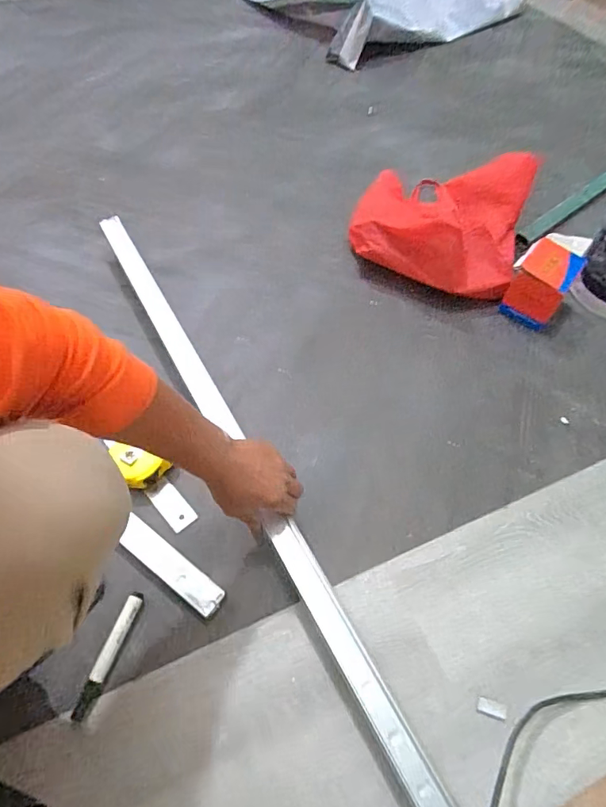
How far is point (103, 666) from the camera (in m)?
0.561
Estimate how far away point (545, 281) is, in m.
0.854
